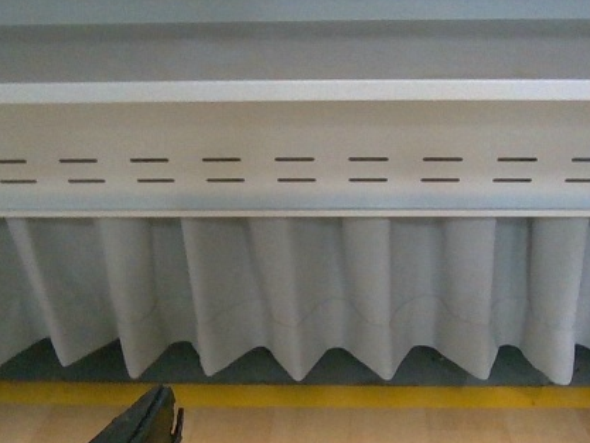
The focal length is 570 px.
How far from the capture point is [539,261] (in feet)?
2.556

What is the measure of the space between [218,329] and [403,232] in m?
0.315

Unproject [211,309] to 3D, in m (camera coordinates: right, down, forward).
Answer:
(-0.125, 0.133, 0.856)

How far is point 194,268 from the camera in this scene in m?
0.839

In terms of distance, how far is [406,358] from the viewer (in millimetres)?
898

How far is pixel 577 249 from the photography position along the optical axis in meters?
0.767

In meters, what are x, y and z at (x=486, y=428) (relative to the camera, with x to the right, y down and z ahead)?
(0.281, 0.304, 0.792)

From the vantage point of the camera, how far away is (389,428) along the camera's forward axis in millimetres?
806

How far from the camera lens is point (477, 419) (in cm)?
80.7

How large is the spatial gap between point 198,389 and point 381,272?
355 millimetres

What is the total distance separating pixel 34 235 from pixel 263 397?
41.9 cm

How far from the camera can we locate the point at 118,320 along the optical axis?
86.8cm

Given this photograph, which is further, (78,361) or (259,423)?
(78,361)

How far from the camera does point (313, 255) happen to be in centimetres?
82.5

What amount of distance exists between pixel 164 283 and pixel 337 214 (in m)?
0.313

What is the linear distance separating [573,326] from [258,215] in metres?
0.483

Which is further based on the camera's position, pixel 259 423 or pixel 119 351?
pixel 119 351

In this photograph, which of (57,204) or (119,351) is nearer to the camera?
(57,204)

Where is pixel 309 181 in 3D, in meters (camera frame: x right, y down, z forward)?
(0.020, -0.052, 0.755)

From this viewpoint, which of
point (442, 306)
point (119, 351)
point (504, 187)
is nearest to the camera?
point (504, 187)

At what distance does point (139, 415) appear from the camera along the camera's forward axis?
3.47 inches

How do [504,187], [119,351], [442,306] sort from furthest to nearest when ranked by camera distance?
[119,351] > [442,306] > [504,187]
